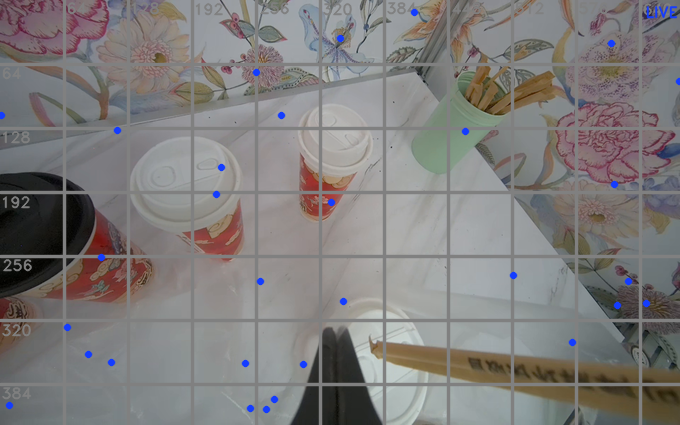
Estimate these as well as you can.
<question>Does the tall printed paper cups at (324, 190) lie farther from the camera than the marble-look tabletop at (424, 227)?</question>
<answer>Nope.</answer>
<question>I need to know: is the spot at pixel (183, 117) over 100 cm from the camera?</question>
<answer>Nope.</answer>
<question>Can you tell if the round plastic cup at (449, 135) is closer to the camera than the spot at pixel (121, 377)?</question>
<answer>Nope.</answer>
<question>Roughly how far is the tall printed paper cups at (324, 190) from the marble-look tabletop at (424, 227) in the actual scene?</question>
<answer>24.5 cm.</answer>
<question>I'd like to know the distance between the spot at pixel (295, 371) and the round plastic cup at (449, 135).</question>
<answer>43.1 cm.</answer>
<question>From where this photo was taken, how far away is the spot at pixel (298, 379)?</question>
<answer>31.0 cm.</answer>
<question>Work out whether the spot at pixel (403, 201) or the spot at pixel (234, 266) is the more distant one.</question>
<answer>The spot at pixel (403, 201).</answer>
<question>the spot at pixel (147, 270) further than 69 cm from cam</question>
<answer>Nope.</answer>
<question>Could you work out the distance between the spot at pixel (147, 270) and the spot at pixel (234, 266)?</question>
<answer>10.1 cm.</answer>
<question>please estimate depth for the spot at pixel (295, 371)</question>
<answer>31.3 cm.</answer>
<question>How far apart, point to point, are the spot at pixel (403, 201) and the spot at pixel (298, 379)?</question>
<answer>32.5 cm.</answer>
